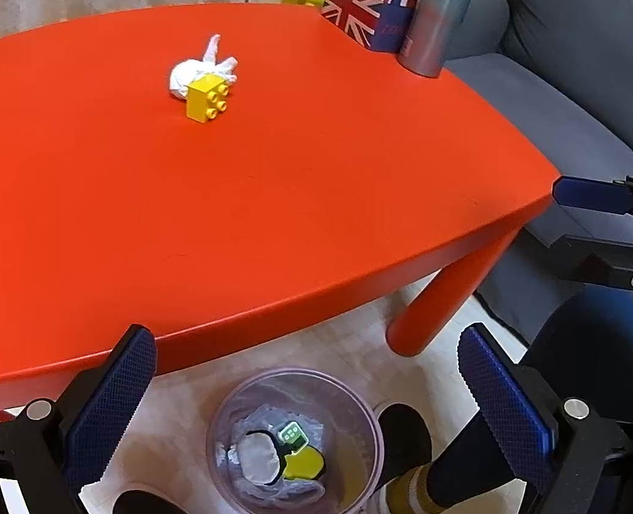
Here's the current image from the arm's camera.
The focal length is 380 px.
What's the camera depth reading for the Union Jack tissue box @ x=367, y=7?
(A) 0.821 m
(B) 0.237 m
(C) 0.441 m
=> C
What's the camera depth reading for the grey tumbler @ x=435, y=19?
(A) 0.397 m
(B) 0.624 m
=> A
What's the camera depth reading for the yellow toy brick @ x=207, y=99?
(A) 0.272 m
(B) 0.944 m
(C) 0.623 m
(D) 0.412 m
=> A
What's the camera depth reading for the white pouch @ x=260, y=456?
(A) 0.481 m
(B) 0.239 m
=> A
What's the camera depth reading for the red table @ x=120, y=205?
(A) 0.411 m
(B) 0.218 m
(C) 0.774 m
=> B
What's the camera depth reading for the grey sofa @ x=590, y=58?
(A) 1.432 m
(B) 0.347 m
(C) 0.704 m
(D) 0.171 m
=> C
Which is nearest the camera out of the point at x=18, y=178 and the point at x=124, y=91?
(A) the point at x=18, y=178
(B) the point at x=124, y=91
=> A
